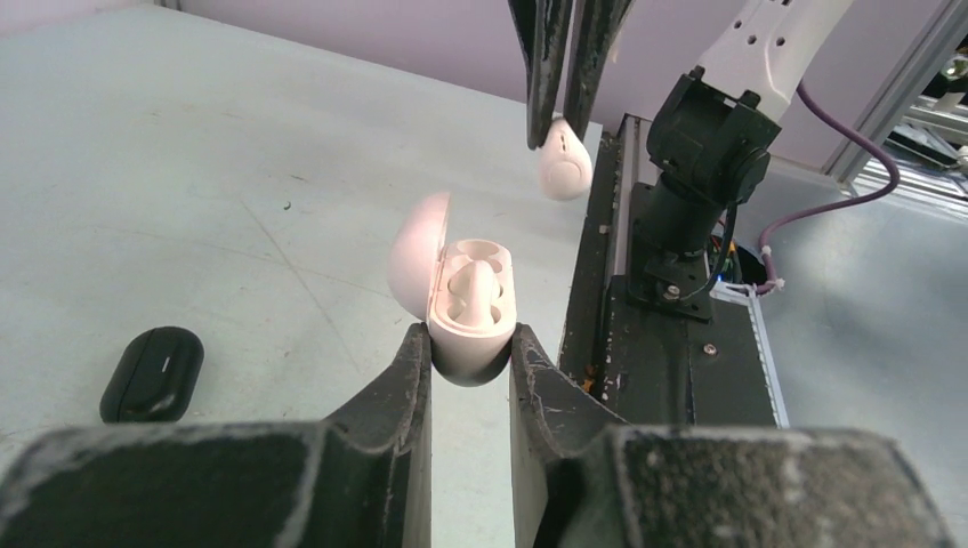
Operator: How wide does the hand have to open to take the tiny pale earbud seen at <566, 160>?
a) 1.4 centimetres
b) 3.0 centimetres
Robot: a
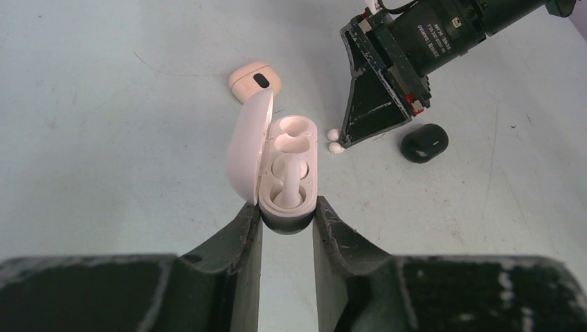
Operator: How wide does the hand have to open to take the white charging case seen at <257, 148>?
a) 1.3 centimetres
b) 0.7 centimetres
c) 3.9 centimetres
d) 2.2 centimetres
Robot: c
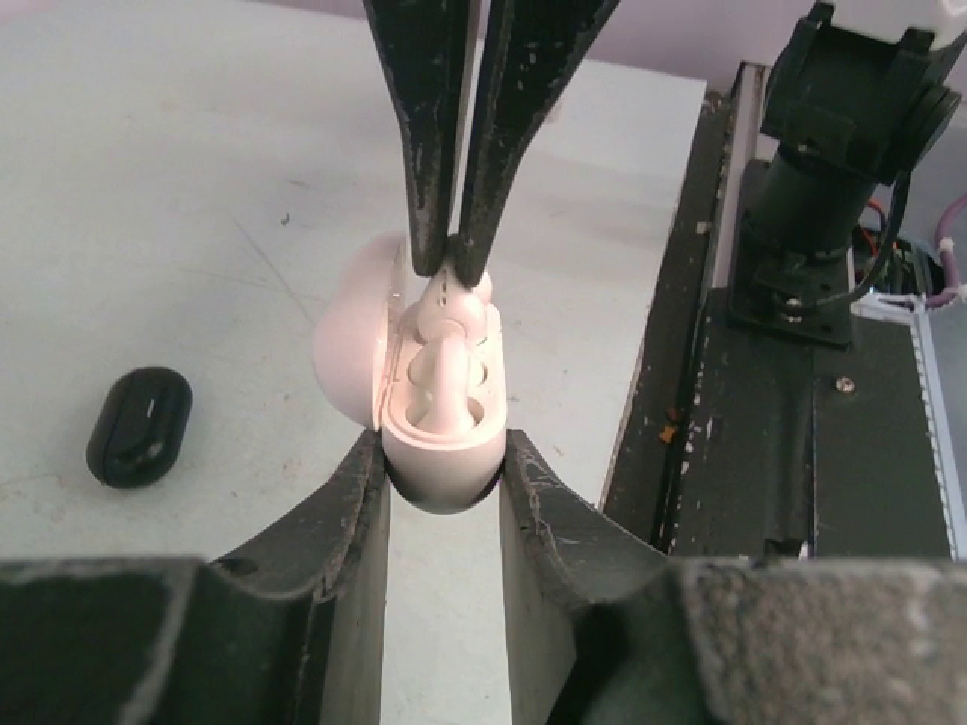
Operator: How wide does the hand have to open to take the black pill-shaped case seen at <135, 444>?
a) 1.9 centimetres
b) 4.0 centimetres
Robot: b
